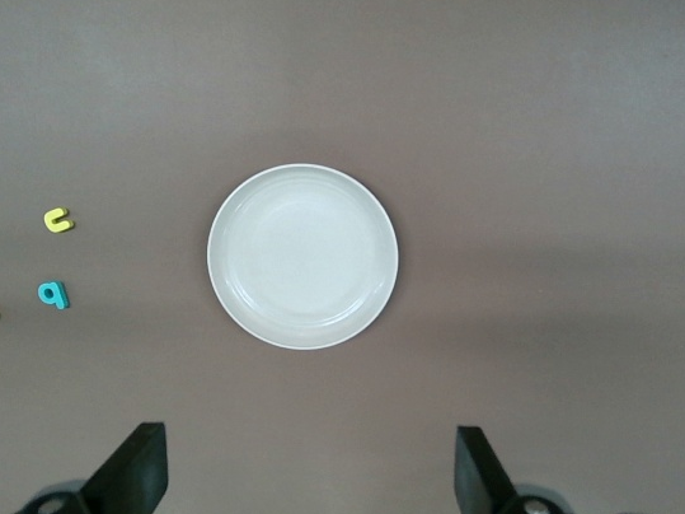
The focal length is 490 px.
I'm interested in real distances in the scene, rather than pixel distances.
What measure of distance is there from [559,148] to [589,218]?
8.2cm

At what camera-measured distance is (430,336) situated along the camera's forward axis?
552mm

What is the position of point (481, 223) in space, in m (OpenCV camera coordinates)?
(0.147, -0.036, 0.522)

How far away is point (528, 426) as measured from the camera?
572mm

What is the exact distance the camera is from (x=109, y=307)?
55.6 cm

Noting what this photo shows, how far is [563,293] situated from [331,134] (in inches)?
12.04

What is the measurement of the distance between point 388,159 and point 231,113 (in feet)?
0.55

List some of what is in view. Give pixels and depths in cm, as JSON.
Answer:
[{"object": "beige plate", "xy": [303, 257], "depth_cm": 53.3}]

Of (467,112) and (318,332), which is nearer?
(467,112)

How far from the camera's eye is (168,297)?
0.55 m

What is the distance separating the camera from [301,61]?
0.49 m

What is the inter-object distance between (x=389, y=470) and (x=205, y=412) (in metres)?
0.23

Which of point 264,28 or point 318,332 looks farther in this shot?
point 318,332

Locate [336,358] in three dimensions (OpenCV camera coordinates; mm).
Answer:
(-7, 115, 562)

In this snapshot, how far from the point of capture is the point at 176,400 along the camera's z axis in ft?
1.90

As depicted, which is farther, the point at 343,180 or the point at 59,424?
the point at 59,424

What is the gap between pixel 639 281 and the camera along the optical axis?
0.53m

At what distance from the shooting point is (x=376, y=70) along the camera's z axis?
492 mm
